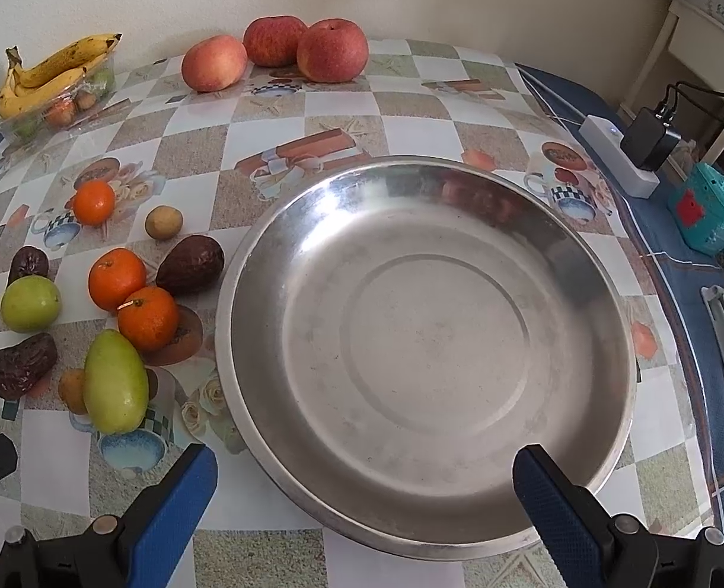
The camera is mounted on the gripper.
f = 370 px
Report the depth difference of point (x=408, y=187) with respect to point (x=577, y=334). In centimeters, please. No need to be exact. Leave out the unit. -> 4
For point (x=406, y=68) and point (x=356, y=246), whose distance to the camera is larger? -> point (x=406, y=68)
Point (x=229, y=256) — depth (centimeters)? No need to be exact. Leave out the unit. -> 23
Camera distance of point (x=414, y=108) (centimeters)? No need to be exact. Leave out the unit. -> 32
I want to know how far point (x=575, y=137) is from the camera. In centimeters, please. No need to be exact. Leave out the unit. -> 37
I'd like to know the distance between point (x=575, y=137) and point (x=414, y=108). In centimeters, please. No need to be exact. Leave out the unit. -> 22
